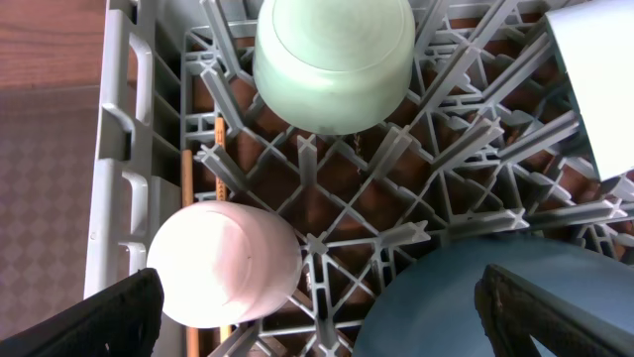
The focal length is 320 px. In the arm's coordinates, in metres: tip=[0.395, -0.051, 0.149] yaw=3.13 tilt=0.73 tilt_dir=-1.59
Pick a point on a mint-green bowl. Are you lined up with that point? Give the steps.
Mint-green bowl: at (332, 59)
Going straight down, the gripper lands at: (313, 285)
Gap right in the image ≈ 0.011 m
Gap up in the image ≈ 0.126 m
Image right, in the arm's axes = (cos(yaw), sin(yaw)) = (cos(3.13), sin(3.13)) = (-1.000, 0.012)
Image up, in the arm's axes = (-sin(yaw), cos(yaw)) = (-0.012, -1.000)
Move = gap right · image right + gap up · image up = 0.011 · (-1.000, 0.012) + 0.126 · (-0.012, -1.000) = (-0.013, -0.126) m
Target = tip + move = (0.395, -0.051) + (-0.013, -0.126) = (0.382, -0.177) m
Length of the move = √((-0.013)² + (-0.126)²) = 0.127 m
Lined up (within 0.02 m)? 0.127 ≥ 0.02, so no
